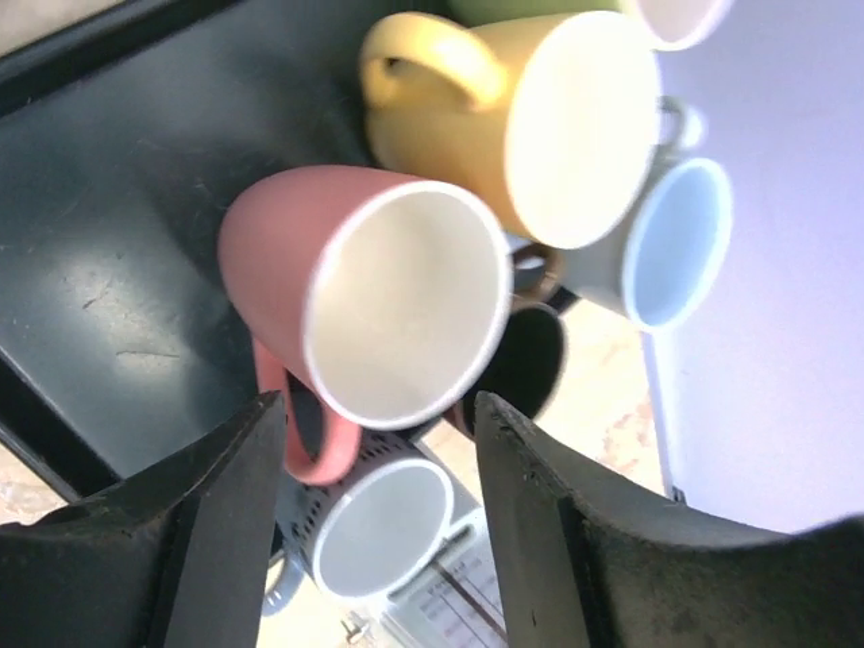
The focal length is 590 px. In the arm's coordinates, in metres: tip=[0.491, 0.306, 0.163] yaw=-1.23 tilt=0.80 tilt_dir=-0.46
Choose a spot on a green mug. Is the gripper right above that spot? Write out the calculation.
Green mug: at (682, 33)
Where the gripper would land: (308, 392)
Gap right in the picture ≈ 0.166 m
Gap up in the picture ≈ 0.115 m
Picture right, in the arm's axes = (cos(yaw), sin(yaw)) = (cos(-1.23), sin(-1.23)) = (0.334, -0.942)
Picture up, in the arm's axes = (-sin(yaw), cos(yaw)) = (0.942, 0.334)
Move = gap right · picture right + gap up · picture up = 0.166 · (0.334, -0.942) + 0.115 · (0.942, 0.334) = (0.164, -0.118) m
New position = tip + move = (0.491, 0.306) + (0.164, -0.118) = (0.655, 0.188) m
Length of the move = √(0.164² + (-0.118)²) = 0.202 m
Lined up (within 0.02 m)? 0.202 ≥ 0.02, so no
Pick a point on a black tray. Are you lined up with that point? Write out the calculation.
Black tray: at (18, 203)
Where the gripper would land: (308, 392)
Gap right in the picture ≈ -0.059 m
Gap up in the picture ≈ 0.053 m
Picture right, in the arm's axes = (cos(yaw), sin(yaw)) = (cos(-1.23), sin(-1.23)) = (0.334, -0.942)
Picture up, in the arm's axes = (-sin(yaw), cos(yaw)) = (0.942, 0.334)
Move = gap right · picture right + gap up · picture up = -0.059 · (0.334, -0.942) + 0.053 · (0.942, 0.334) = (0.030, 0.073) m
New position = tip + move = (0.491, 0.306) + (0.030, 0.073) = (0.521, 0.379) m
Length of the move = √(0.030² + 0.073²) = 0.079 m
Lined up (within 0.02 m)? 0.079 ≥ 0.02, so no
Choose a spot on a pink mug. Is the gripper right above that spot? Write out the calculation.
Pink mug: at (363, 250)
Where the gripper would land: (308, 392)
Gap right in the picture ≈ 0.058 m
Gap up in the picture ≈ 0.030 m
Picture right, in the arm's axes = (cos(yaw), sin(yaw)) = (cos(-1.23), sin(-1.23)) = (0.334, -0.942)
Picture up, in the arm's axes = (-sin(yaw), cos(yaw)) = (0.942, 0.334)
Move = gap right · picture right + gap up · picture up = 0.058 · (0.334, -0.942) + 0.030 · (0.942, 0.334) = (0.048, -0.045) m
New position = tip + move = (0.491, 0.306) + (0.048, -0.045) = (0.539, 0.261) m
Length of the move = √(0.048² + (-0.045)²) = 0.066 m
Lined up (within 0.02 m)? 0.066 ≥ 0.02, so no
